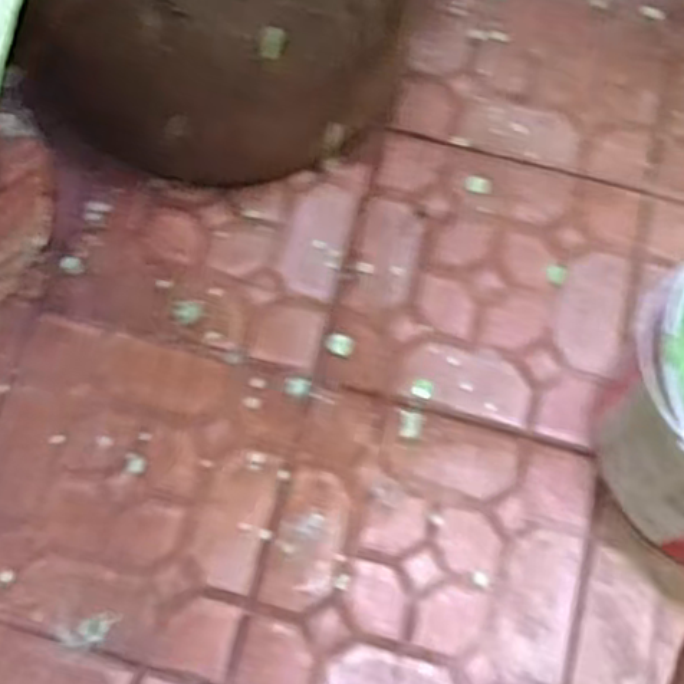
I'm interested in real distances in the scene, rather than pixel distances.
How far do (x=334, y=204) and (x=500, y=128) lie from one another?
0.14 meters

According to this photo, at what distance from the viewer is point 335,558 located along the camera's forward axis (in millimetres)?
664

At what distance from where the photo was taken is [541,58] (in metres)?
0.77

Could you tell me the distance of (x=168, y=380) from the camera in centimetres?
70.1

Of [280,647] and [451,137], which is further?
[451,137]

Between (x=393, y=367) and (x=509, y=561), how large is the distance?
5.79 inches

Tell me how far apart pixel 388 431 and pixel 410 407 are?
2.2cm

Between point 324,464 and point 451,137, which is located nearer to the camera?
point 324,464

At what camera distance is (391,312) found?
28.09 inches

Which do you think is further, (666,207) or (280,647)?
(666,207)

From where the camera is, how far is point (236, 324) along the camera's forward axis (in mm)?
710

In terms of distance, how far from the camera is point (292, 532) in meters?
0.67

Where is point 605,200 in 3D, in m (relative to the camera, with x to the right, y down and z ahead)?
(0.194, -0.105, 0.737)

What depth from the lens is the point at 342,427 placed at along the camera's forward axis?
2.264ft

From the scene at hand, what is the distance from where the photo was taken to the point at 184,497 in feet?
2.22

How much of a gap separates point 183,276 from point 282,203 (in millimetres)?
90

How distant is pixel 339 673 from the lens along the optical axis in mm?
645

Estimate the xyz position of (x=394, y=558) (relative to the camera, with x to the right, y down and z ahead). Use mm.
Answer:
(34, 137, 666)

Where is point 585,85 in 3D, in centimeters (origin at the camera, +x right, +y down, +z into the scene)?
(18.8, -19.8, 76.3)

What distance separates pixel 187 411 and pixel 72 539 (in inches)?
4.25

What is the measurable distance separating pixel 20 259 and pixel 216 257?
0.454 feet
